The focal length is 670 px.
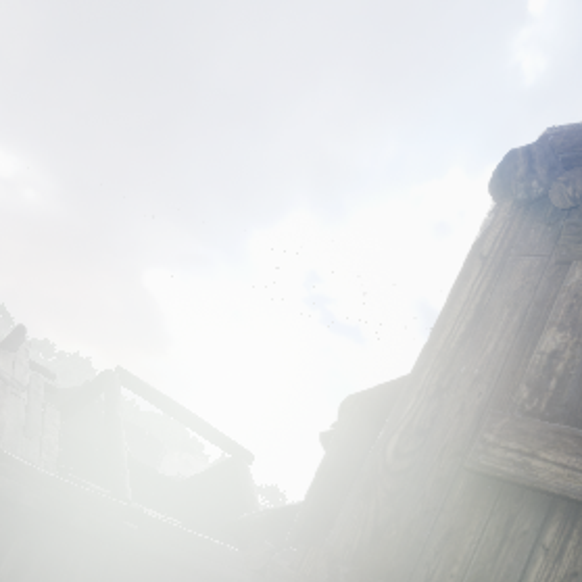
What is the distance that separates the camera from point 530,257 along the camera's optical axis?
3816 millimetres

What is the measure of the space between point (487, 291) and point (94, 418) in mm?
25913

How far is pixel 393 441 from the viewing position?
3.48 m

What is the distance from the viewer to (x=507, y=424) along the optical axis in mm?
3142

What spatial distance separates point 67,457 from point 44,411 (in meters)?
6.77

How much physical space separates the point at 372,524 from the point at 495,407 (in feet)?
2.76

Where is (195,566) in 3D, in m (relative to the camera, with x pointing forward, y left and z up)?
(13.53, 2.06, -5.92)

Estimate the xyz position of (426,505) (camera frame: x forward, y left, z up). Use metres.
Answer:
(3.22, -0.66, -1.06)

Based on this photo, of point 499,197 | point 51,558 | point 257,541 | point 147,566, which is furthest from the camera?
point 147,566

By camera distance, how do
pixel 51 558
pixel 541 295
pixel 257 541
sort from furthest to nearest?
pixel 51 558
pixel 257 541
pixel 541 295

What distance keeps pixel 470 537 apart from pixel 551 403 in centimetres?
72

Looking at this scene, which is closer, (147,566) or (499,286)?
(499,286)

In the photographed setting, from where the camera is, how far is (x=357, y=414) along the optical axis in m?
6.68

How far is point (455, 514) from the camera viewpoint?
3.10m

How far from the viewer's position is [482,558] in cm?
289

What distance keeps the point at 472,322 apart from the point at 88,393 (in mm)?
16114

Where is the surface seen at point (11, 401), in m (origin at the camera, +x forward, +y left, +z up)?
(13.67, 6.00, -2.40)

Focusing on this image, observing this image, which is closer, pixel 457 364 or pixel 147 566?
pixel 457 364

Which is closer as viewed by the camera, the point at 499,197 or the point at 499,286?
the point at 499,286

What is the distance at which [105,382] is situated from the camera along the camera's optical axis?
17.4 m

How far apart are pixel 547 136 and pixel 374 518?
248 centimetres

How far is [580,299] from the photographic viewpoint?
341cm

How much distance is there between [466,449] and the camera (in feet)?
10.8
